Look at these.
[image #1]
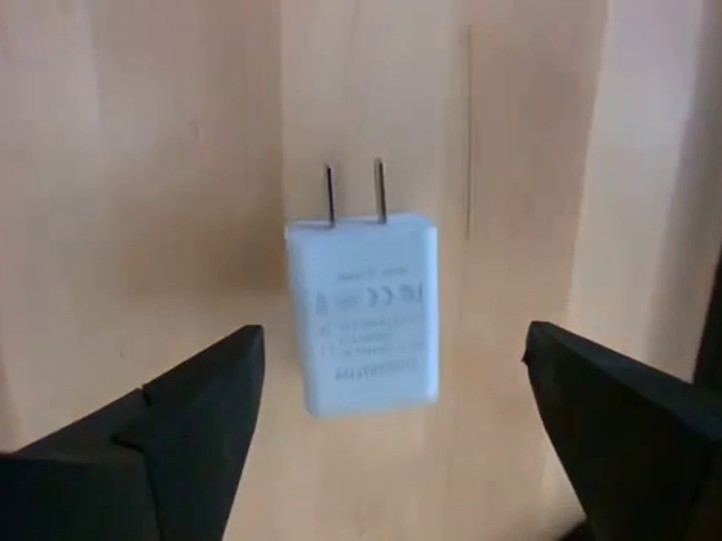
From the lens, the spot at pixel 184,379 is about 77 mm away.
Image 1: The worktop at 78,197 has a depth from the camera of 127 mm.
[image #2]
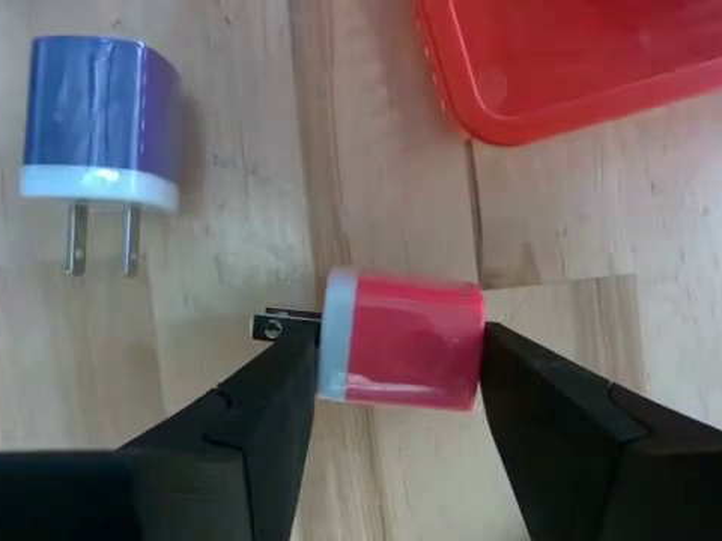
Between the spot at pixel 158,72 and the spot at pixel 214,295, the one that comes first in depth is the spot at pixel 158,72.
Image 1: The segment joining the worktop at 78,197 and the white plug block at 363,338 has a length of 83 mm.
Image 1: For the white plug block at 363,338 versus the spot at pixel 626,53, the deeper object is the spot at pixel 626,53.
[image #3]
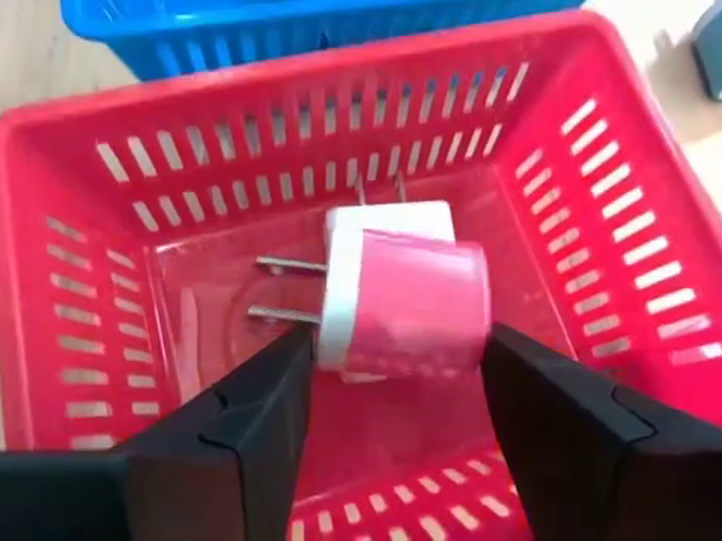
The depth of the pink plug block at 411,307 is 105 mm.
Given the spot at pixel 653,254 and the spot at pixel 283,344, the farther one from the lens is the spot at pixel 653,254.
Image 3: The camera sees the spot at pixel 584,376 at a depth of 78 mm.
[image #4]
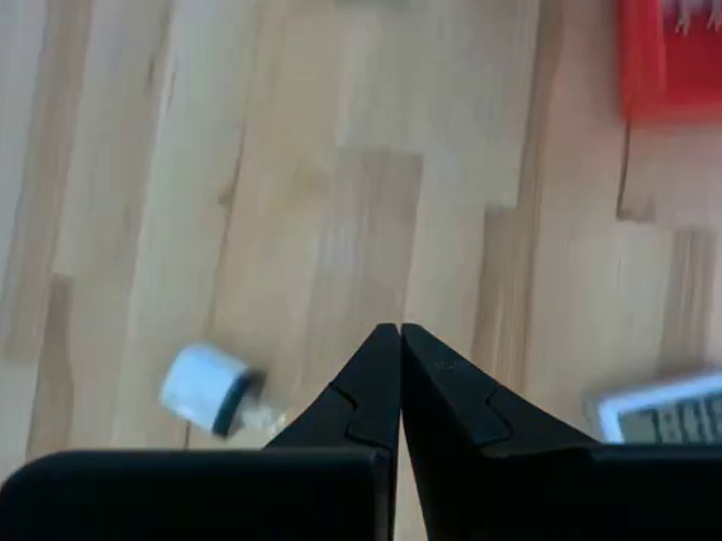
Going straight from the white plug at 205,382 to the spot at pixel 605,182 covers 198 mm.
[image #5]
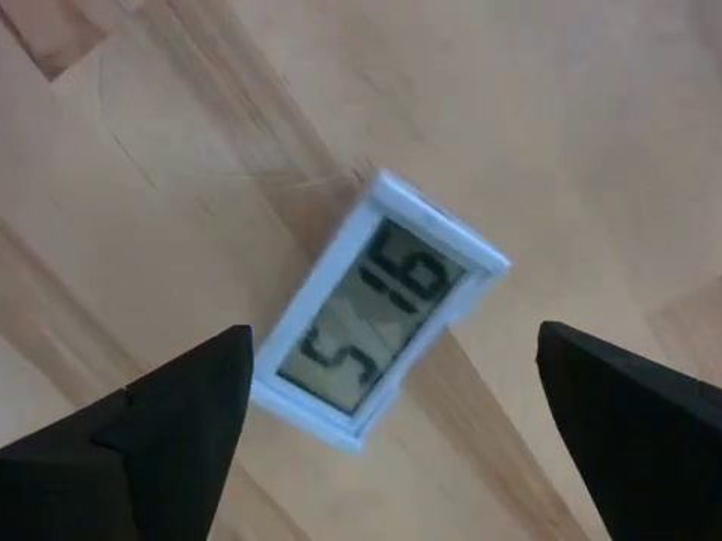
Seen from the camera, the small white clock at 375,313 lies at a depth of 118 mm.
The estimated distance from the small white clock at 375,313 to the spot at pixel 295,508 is 74 mm.
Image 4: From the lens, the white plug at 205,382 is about 211 mm away.
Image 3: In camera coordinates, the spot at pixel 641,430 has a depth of 61 mm.
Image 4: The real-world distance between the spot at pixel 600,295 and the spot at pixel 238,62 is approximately 206 mm.
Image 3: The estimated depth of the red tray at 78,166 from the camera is 117 mm.
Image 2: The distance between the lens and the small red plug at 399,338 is 105 mm.
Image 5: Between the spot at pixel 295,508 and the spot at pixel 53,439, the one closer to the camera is the spot at pixel 53,439.
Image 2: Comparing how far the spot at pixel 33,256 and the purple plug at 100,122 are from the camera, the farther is the spot at pixel 33,256.
